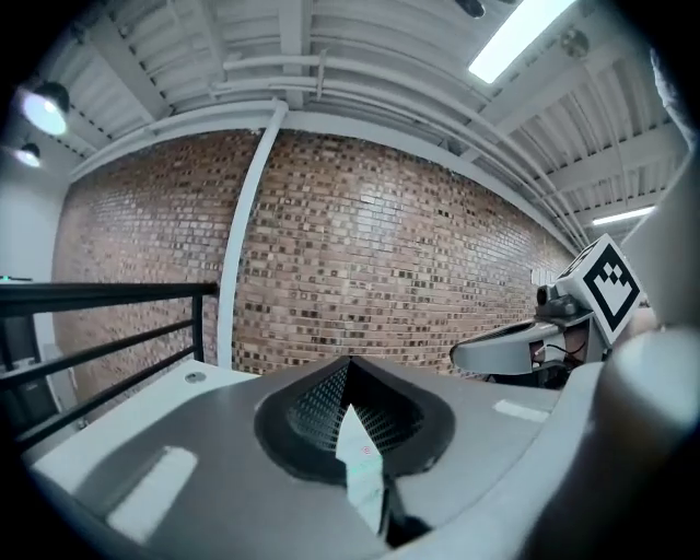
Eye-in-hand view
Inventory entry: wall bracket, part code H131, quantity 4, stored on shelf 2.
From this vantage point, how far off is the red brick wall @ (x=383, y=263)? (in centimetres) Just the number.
122.2
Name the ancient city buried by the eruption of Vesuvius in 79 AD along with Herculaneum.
Pompeii.
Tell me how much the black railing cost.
Can't tell from the photo.
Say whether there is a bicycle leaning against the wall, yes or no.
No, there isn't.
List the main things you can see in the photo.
There is a brick wall, a black railing, a grey table, a dark mesh-like object, a cube with a black-and-white marker, ceiling pipes and lights.
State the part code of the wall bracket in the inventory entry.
The wall bracket's part code is H131.
